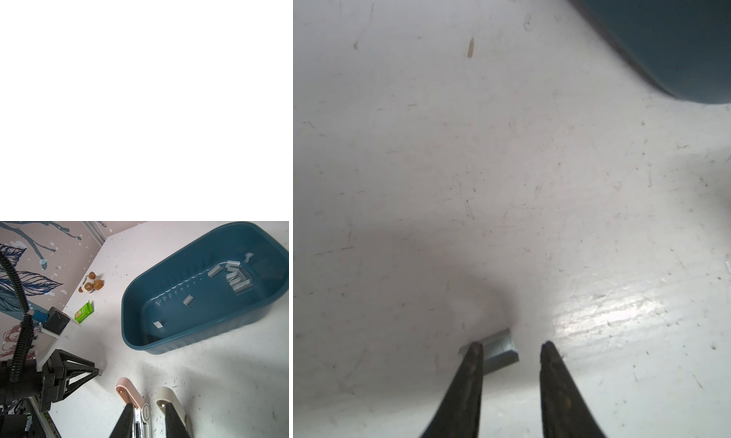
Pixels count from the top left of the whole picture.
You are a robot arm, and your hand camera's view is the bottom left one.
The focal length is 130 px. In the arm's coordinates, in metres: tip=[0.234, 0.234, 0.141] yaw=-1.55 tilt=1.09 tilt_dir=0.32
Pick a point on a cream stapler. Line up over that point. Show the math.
Cream stapler: at (168, 396)
Going straight down, the gripper lands at: (191, 413)
Offset right in the picture ≈ -0.007 m
Offset up in the picture ≈ 0.014 m
Picture right, in the arm's axes = (cos(yaw), sin(yaw)) = (cos(-1.55), sin(-1.55)) = (0.021, -1.000)
Picture up, in the arm's axes = (-sin(yaw), cos(yaw)) = (1.000, 0.021)
Move = offset right × picture right + offset up × picture up = -0.007 × (0.021, -1.000) + 0.014 × (1.000, 0.021) = (0.014, 0.007) m
Target = tip + move = (0.234, 0.234) + (0.014, 0.007) = (0.248, 0.241) m
Distance to move = √(0.014² + 0.007²) = 0.016 m
Lined up already (within 0.02 m)? 0.016 < 0.02, so yes
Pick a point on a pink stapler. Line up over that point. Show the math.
Pink stapler: at (127, 391)
Going straight down, the gripper lands at: (191, 413)
Offset right in the picture ≈ -0.071 m
Offset up in the picture ≈ 0.026 m
Picture right, in the arm's axes = (cos(yaw), sin(yaw)) = (cos(-1.55), sin(-1.55)) = (0.021, -1.000)
Picture up, in the arm's axes = (-sin(yaw), cos(yaw)) = (1.000, 0.021)
Move = offset right × picture right + offset up × picture up = -0.071 × (0.021, -1.000) + 0.026 × (1.000, 0.021) = (0.025, 0.072) m
Target = tip + move = (0.234, 0.234) + (0.025, 0.072) = (0.259, 0.306) m
Distance to move = √(0.025² + 0.072²) = 0.076 m
Lined up already (within 0.02 m)? 0.076 ≥ 0.02, so no
